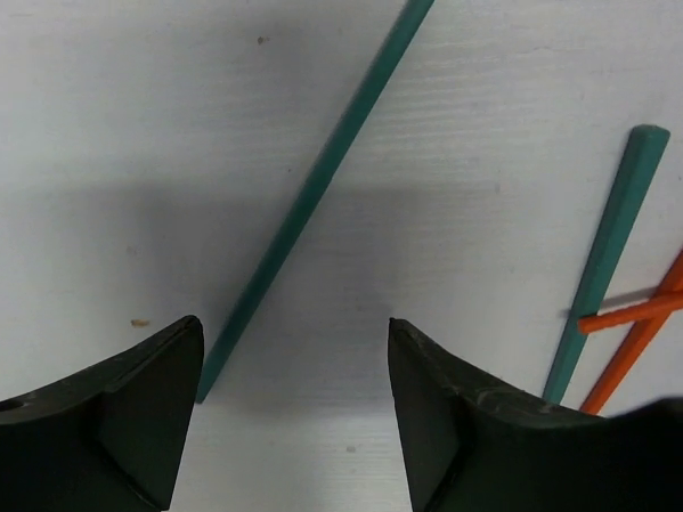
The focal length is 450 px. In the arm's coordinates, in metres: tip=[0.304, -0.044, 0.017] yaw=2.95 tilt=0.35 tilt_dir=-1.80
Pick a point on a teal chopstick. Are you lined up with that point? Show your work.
Teal chopstick: at (645, 143)
Where the gripper would land: (294, 315)
Error right in the image ~ 0.095 m
Error up in the image ~ 0.061 m
Image right, in the arm's axes = (cos(yaw), sin(yaw)) = (cos(2.95), sin(2.95)) = (-0.982, 0.190)
Image up, in the arm's axes = (-sin(yaw), cos(yaw)) = (-0.190, -0.982)
Move = error right * image right + error up * image up = 0.095 * (-0.982, 0.190) + 0.061 * (-0.190, -0.982) = (-0.105, -0.042) m
Target = tip + move = (0.304, -0.044) + (-0.105, -0.042) = (0.199, -0.086) m
Length of the move = sqrt((-0.105)**2 + (-0.042)**2) = 0.113 m
Lined up (within 0.02 m)? 0.113 >= 0.02, so no
